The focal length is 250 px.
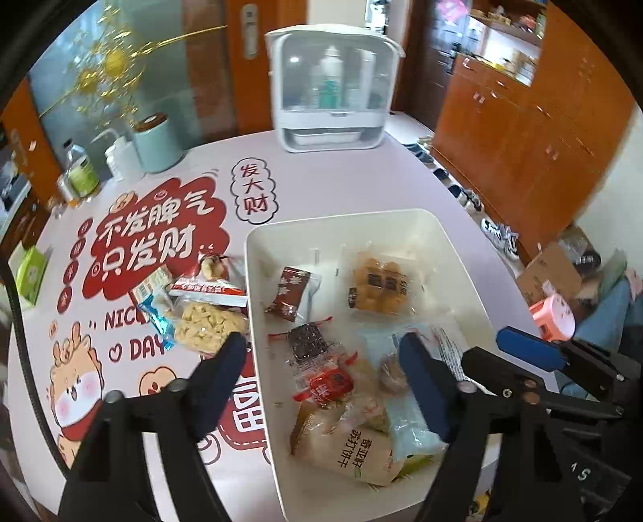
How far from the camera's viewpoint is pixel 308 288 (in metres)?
0.309

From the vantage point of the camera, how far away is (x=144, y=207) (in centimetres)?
40.9

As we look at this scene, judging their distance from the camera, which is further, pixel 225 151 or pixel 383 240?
pixel 225 151

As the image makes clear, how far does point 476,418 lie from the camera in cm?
5.6

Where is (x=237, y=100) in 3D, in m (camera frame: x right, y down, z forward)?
(-0.211, -0.443, 0.498)

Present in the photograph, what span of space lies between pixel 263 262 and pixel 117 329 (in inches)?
10.00

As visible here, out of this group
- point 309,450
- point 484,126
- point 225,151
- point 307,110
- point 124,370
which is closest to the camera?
point 309,450

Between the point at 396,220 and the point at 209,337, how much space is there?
10.60 inches

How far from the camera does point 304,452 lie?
20.4 centimetres

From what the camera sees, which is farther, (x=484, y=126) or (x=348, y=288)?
(x=484, y=126)

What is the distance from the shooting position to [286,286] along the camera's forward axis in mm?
309

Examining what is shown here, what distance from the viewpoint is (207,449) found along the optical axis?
206 mm

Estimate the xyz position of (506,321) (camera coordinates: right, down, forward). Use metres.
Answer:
(0.298, 0.079, 0.305)

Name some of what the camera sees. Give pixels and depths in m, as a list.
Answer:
- white rectangular plastic bin [437, 268]: 0.301 m
- dark red sachet [291, 295]: 0.295 m
- red-and-white packet [211, 287]: 0.250 m
- pale blue packet [410, 426]: 0.183 m

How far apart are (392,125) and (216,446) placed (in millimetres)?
2849

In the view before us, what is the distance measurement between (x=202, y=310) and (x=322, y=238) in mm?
173

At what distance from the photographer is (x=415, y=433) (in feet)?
0.578

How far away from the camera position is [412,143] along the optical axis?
2017 millimetres
